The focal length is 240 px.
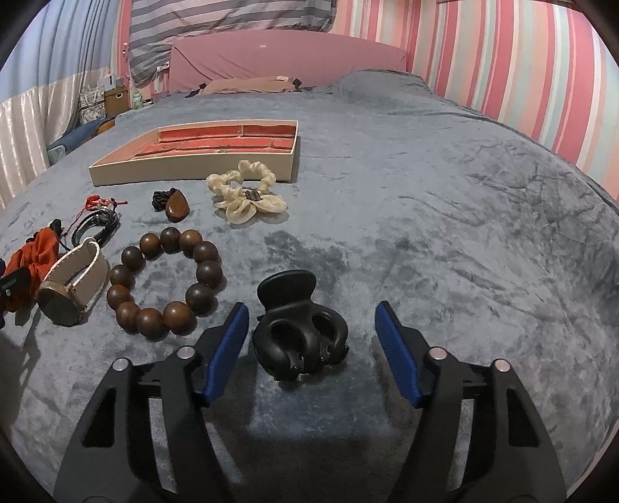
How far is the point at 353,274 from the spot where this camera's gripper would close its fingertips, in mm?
59

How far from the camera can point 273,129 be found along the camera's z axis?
0.45 metres

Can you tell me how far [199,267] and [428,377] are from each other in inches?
5.72

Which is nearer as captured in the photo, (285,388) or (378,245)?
(285,388)

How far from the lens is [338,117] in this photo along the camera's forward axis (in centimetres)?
68.9

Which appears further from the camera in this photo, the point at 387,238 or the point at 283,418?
the point at 387,238

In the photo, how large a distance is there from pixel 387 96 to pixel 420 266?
955 mm

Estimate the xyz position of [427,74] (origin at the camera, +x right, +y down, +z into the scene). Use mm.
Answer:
(902, -1316, 1313)

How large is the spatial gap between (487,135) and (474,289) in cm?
48.6

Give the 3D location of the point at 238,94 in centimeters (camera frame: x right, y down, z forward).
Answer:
(-41.6, -88.0, 114.3)

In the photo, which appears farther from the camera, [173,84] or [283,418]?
[173,84]

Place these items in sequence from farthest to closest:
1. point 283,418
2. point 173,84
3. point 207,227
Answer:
1. point 173,84
2. point 207,227
3. point 283,418

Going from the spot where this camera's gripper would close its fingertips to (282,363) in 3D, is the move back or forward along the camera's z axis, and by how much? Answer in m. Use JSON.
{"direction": "back", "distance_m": 0.033}

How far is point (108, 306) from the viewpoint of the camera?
0.12 m

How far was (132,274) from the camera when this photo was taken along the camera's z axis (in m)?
0.15

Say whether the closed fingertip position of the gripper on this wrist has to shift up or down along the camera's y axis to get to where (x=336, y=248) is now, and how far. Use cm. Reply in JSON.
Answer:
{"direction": "up", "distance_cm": 3.5}

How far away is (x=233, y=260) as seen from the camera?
175mm

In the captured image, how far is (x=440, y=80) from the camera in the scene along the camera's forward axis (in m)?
1.20

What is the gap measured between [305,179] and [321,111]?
60.1 cm

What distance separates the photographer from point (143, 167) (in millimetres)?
254

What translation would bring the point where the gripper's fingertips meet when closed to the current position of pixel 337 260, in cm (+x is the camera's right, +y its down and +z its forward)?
(2.1, -2.5, 5.7)

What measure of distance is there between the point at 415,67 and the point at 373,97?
3.574ft

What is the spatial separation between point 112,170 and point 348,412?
397 mm

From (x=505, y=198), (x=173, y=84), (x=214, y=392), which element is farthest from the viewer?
(x=173, y=84)

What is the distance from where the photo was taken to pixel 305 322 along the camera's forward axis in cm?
10.7

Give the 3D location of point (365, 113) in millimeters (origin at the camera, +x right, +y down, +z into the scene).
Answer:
(216, -519, 814)

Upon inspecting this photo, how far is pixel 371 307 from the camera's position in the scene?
156mm
